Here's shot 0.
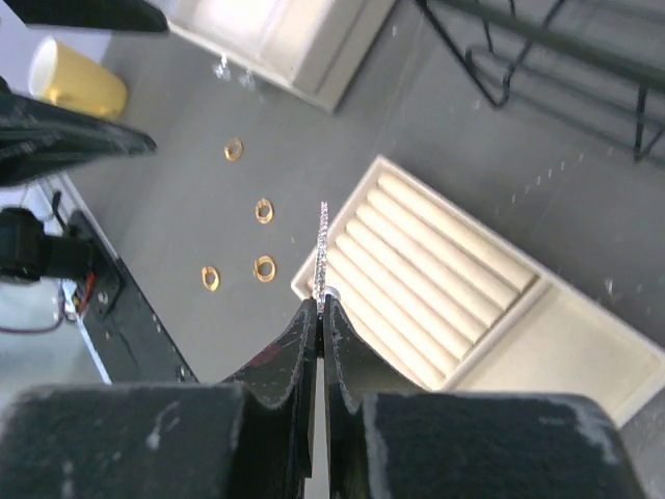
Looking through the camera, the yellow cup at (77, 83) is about 54.5 cm away.
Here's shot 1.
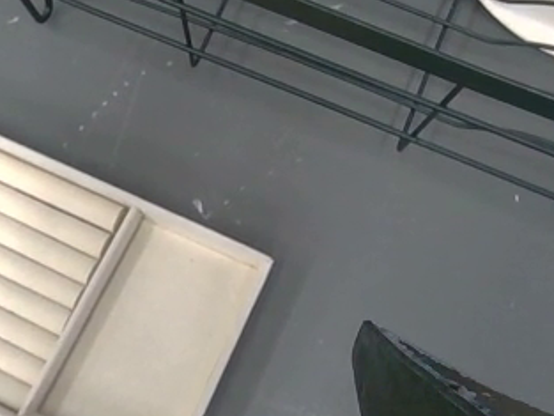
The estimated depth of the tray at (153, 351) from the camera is 36.3 cm.
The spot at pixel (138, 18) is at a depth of 40.8 cm.
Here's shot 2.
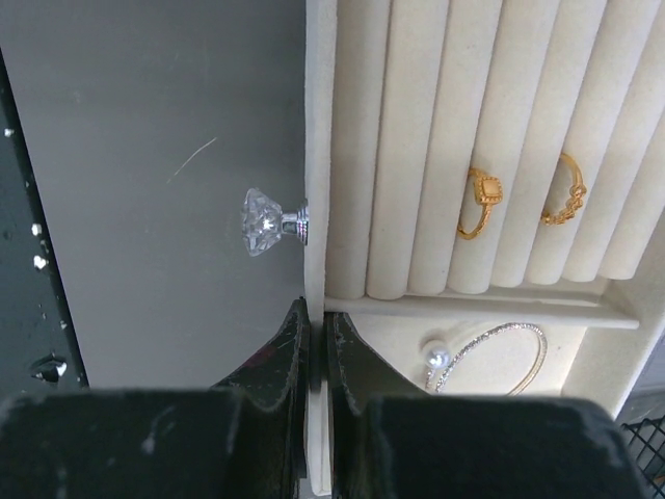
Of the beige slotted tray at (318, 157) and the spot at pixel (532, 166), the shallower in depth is the beige slotted tray at (318, 157).
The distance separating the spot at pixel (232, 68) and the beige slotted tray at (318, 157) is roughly 9.1 cm.
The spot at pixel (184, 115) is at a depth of 18.2 cm.
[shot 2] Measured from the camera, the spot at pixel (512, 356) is 20.8 cm away.
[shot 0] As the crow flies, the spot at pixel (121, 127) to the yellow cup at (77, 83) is 46.8 cm.
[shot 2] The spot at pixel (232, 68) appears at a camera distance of 17.8 cm.
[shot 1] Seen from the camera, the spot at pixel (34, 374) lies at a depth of 34.5 cm.
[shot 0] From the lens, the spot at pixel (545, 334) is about 26.1 cm away.
